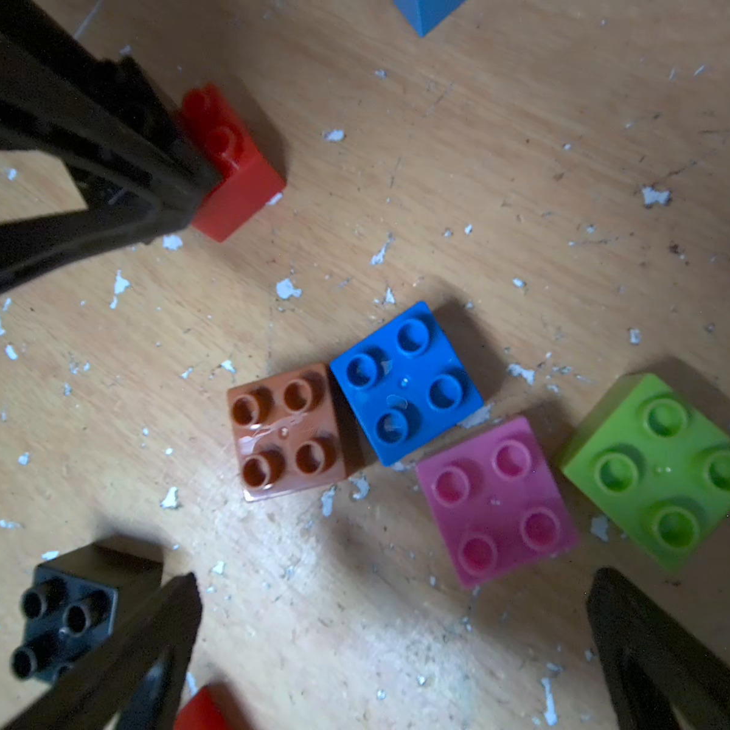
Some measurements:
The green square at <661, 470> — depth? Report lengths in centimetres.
9.7 centimetres
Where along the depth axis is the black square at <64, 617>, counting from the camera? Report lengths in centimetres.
11.9 centimetres
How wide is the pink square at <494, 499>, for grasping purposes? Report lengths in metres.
0.031 metres
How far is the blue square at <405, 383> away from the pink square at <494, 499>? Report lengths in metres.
0.036 metres
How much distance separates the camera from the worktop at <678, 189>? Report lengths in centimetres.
11.9 centimetres
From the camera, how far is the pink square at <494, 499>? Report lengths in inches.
4.1 inches
